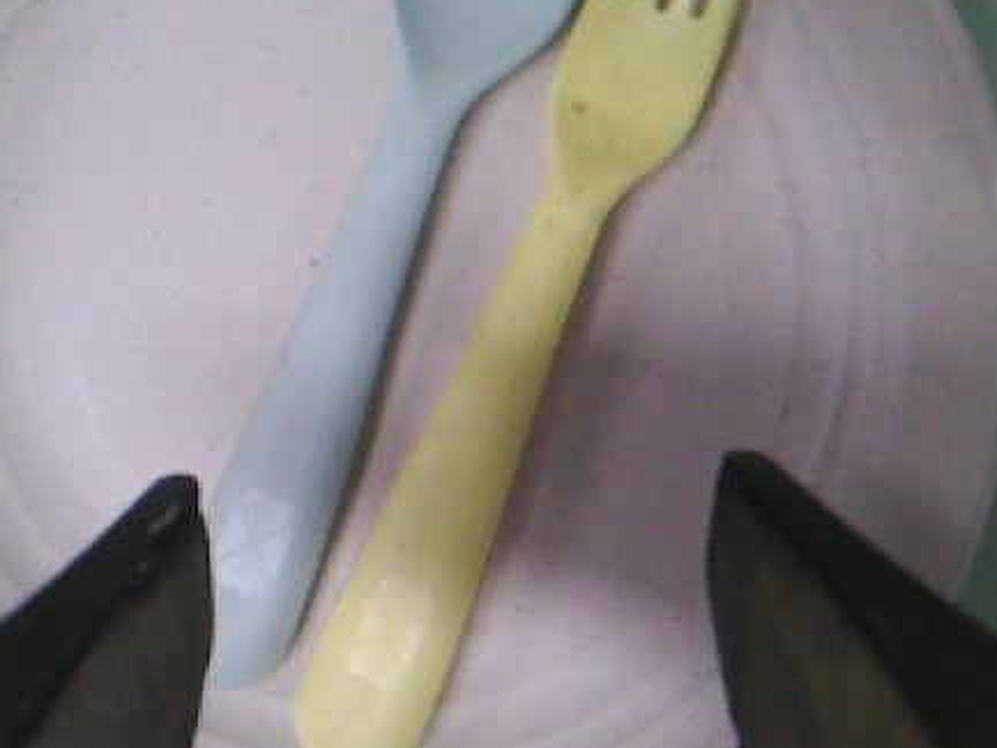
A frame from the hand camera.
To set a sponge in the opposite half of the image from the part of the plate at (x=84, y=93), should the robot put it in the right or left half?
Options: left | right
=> right
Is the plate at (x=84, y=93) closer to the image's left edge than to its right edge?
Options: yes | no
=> yes
